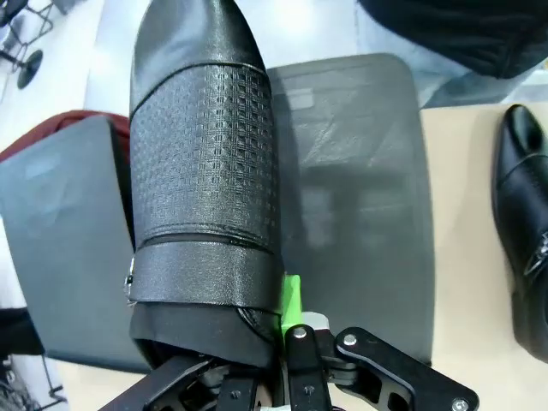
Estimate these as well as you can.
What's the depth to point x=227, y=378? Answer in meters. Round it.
around 0.09 meters
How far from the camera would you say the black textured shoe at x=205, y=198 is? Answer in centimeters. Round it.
around 11 centimeters
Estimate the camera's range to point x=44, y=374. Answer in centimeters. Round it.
around 139 centimeters
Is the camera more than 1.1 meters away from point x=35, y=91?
yep
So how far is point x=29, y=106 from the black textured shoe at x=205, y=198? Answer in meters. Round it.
around 2.57 meters
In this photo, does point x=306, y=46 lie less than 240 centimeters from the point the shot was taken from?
yep
